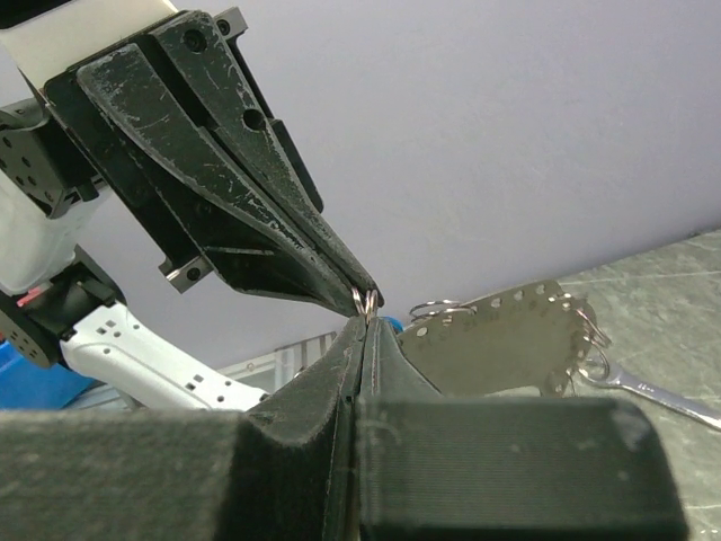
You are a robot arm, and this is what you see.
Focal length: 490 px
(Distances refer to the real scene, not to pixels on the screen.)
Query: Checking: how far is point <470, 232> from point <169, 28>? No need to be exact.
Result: 59 cm
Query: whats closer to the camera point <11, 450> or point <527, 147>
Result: Point <11, 450>
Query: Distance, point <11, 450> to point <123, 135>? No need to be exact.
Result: 16 cm
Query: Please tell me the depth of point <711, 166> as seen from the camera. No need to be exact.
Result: 71 cm
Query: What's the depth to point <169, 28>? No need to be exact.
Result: 17 cm
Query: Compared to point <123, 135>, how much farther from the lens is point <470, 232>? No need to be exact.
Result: 53 cm
